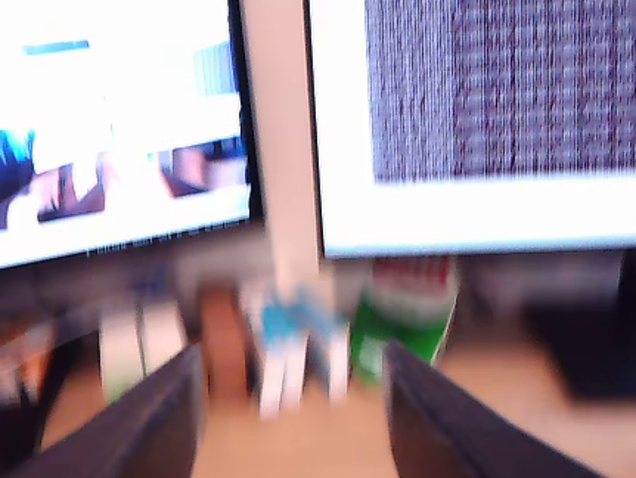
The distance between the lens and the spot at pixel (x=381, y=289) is sixty-one centimetres.
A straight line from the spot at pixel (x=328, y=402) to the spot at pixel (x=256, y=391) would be six centimetres long.
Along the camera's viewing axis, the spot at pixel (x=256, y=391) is fifty-two centimetres out.
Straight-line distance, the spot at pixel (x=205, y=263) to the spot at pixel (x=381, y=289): seventeen centimetres.
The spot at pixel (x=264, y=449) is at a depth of forty-five centimetres.
